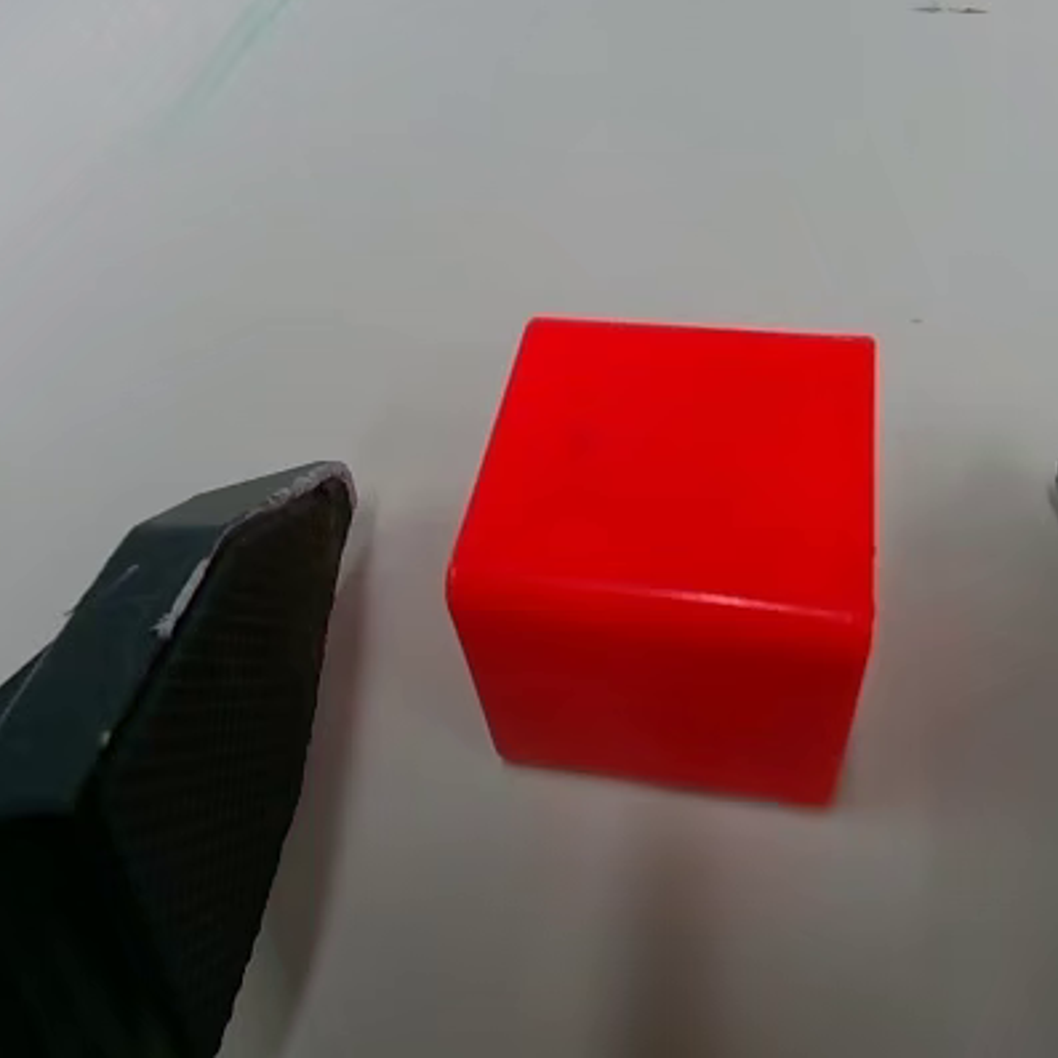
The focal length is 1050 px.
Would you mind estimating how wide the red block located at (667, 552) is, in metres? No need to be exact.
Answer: 0.03 m.
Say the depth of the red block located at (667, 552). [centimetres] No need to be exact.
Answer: 8 cm.
